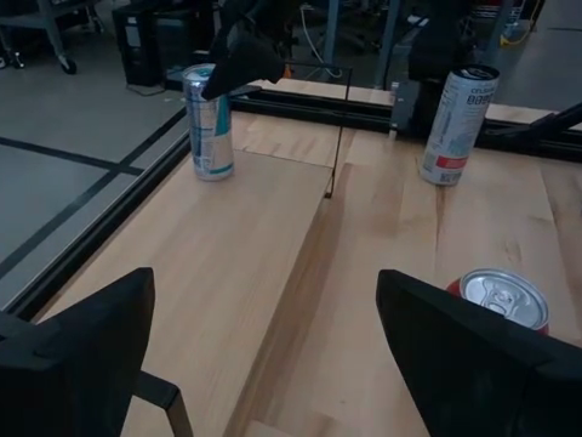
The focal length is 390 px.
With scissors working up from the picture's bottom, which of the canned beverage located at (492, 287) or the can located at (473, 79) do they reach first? The canned beverage
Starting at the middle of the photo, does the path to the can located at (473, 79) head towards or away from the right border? Towards
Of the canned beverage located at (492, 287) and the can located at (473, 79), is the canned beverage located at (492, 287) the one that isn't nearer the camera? No
